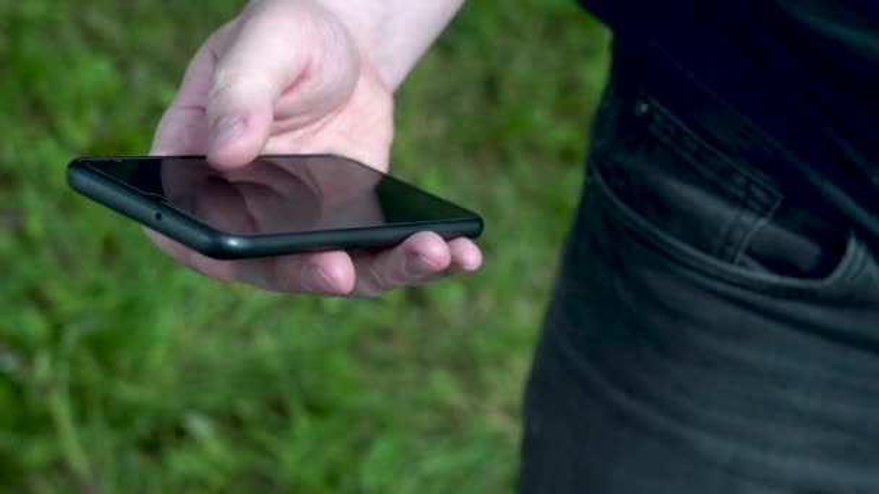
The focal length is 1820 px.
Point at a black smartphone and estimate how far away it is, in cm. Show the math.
Pixel: (269, 204)
Endpoints: (70, 184), (480, 221)
Size in the image = √((480 - 70)² + (221 - 184)²) = 412 px
True size ≈ 15.3 cm
Distance from the camera = focal length × true size / size in the image = 1820 × 15.3 / 412 = 67.6 cm
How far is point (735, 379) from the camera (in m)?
0.73
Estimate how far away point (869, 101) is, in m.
0.66
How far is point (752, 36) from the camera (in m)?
0.68
